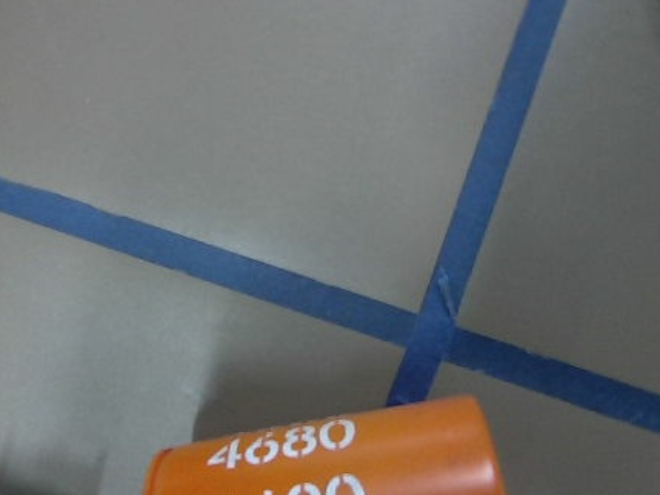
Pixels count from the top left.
- How far back from the lens is pixel (610, 171) in centimeters?
- 19.3 centimetres
- Please give distance of pixel (111, 211) from pixel (556, 440). (Unit: centimeters)
- 13.8 centimetres
- Is the separation between pixel (342, 345) and the camera under 10 centimetres?
- No
- I want to know how far pixel (226, 217) is from the camera. (Unit: centimeters)
- 19.9 centimetres
- How far does the camera sit from pixel (111, 211) in centimeters?
- 20.1 centimetres
- Can you measure pixel (226, 217) to pixel (133, 37) in centimeters?
- 5.7 centimetres
